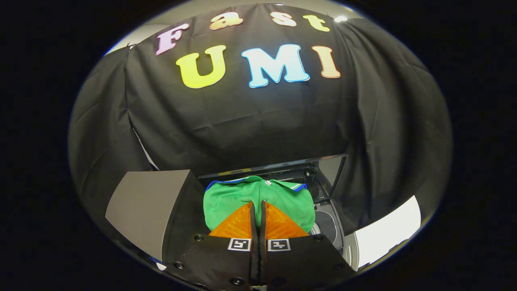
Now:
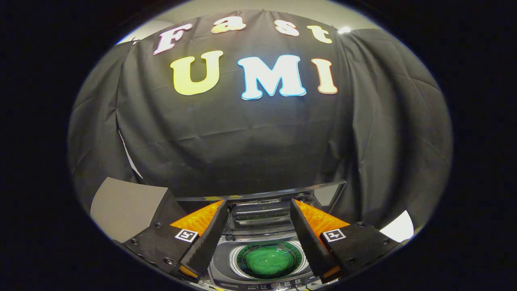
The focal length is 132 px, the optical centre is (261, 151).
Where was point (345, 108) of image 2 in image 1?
[350, 91]
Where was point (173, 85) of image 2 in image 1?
[182, 81]
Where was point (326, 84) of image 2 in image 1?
[328, 69]
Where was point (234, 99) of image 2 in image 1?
[242, 88]
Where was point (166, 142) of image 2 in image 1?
[181, 133]
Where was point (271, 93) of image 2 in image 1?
[277, 80]
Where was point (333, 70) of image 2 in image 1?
[334, 56]
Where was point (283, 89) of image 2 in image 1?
[288, 76]
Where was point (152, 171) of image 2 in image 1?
[169, 163]
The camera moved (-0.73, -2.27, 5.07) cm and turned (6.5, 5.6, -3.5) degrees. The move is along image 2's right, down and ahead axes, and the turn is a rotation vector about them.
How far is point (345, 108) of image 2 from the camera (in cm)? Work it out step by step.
In image 1: (350, 91)
Lens distortion: too large to triangulate
Estimated depth ≈ 73.6 cm
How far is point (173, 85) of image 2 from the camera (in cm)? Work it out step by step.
In image 1: (182, 81)
Lens distortion: too large to triangulate
Estimated depth ≈ 55.2 cm
